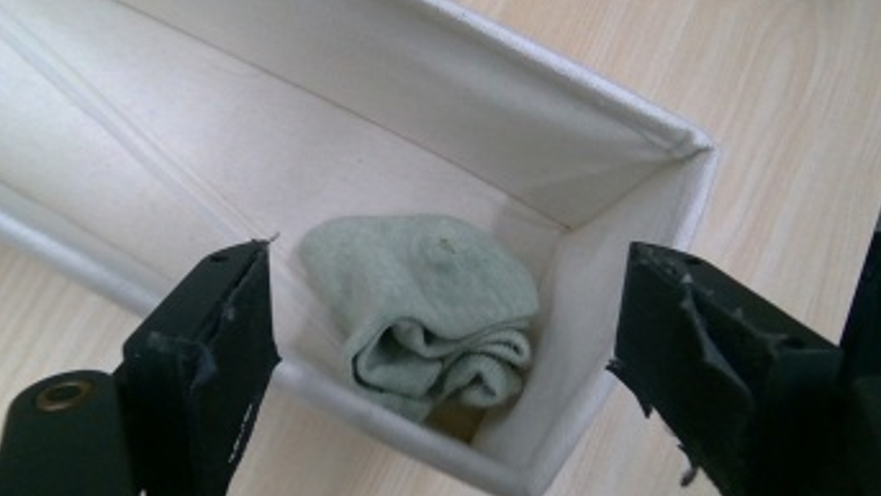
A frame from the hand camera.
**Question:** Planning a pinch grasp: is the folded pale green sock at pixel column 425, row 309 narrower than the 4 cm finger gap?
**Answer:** Nope.

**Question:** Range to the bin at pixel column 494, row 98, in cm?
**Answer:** Around 16.8 cm.

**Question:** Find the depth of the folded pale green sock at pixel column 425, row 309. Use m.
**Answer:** I'd estimate 0.197 m.

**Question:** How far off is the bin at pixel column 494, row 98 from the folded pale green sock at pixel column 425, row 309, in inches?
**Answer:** Straight line: 3.0 in.

